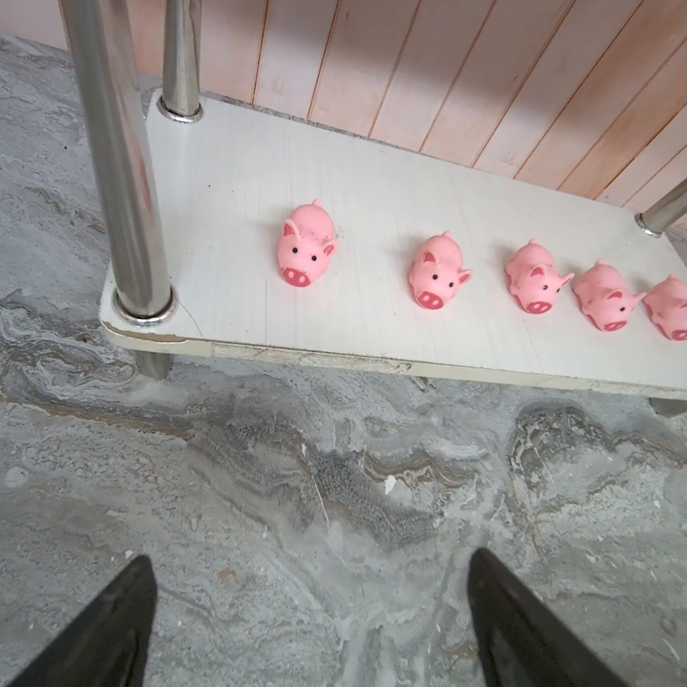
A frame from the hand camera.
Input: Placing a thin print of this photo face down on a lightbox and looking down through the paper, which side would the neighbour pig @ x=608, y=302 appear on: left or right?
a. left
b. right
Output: a
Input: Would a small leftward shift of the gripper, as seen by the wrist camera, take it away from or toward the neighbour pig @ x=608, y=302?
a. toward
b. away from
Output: b
